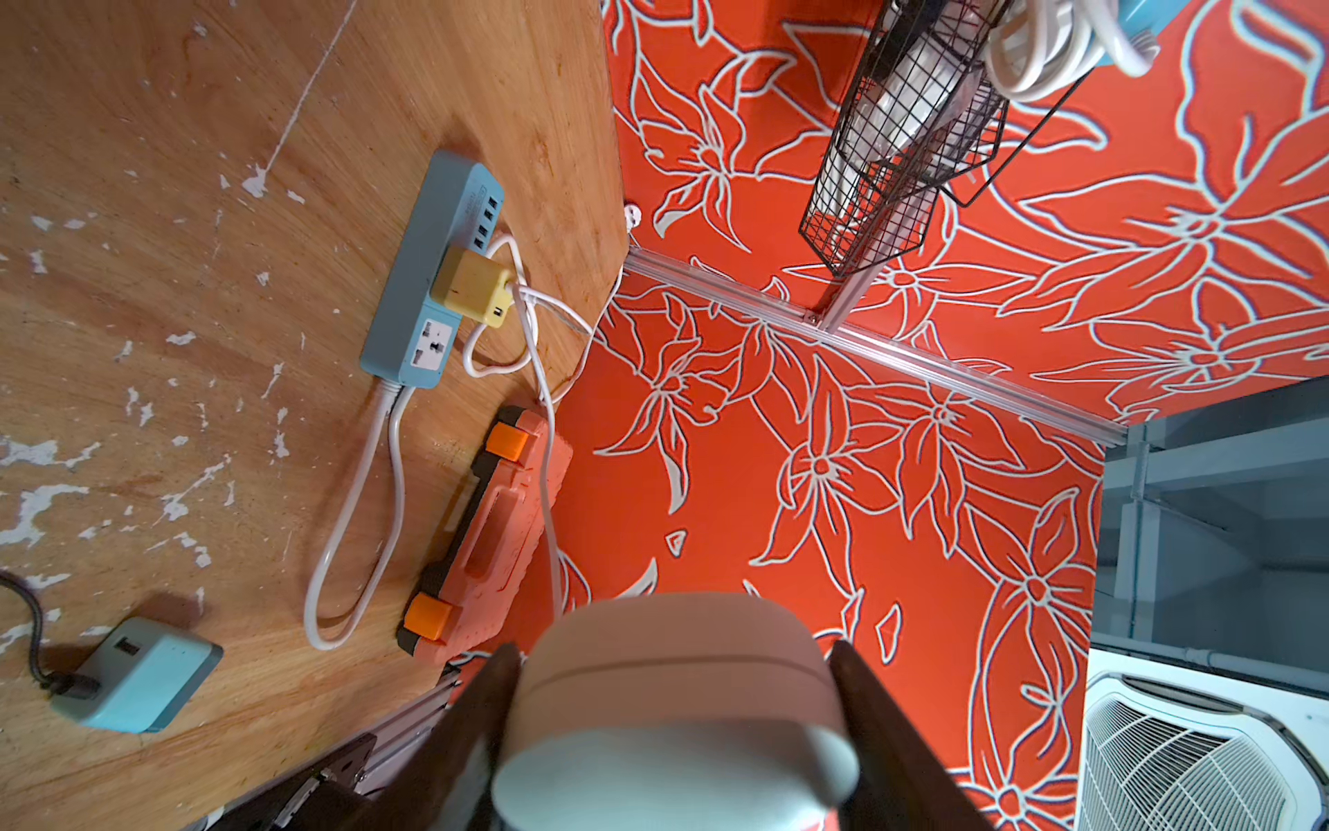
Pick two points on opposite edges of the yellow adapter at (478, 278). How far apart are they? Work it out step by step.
Physical size: about 4.0 cm
Opposite edges: (463, 315), (487, 258)
Size in the image = sqrt((487 - 463)^2 + (315 - 258)^2) = 62 px
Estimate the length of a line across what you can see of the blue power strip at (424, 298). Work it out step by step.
Physical size: about 15.4 cm
Opposite edges: (395, 381), (474, 162)
Size in the image = sqrt((474 - 395)^2 + (381 - 162)^2) = 233 px
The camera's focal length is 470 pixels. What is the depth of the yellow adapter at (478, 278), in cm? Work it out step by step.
Distance = focal length * physical size / size in the image = 470 * 4.0 / 62 = 30.3 cm
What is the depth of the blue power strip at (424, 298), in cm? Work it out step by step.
Distance = focal length * physical size / size in the image = 470 * 15.4 / 233 = 31.1 cm
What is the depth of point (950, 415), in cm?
86.1
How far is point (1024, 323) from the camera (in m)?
0.718
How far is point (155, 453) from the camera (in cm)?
22.2
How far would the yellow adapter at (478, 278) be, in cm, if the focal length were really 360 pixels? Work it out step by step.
Distance = focal length * physical size / size in the image = 360 * 4.0 / 62 = 23.2 cm
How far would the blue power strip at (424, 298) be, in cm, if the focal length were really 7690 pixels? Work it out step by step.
Distance = focal length * physical size / size in the image = 7690 * 15.4 / 233 = 508.3 cm
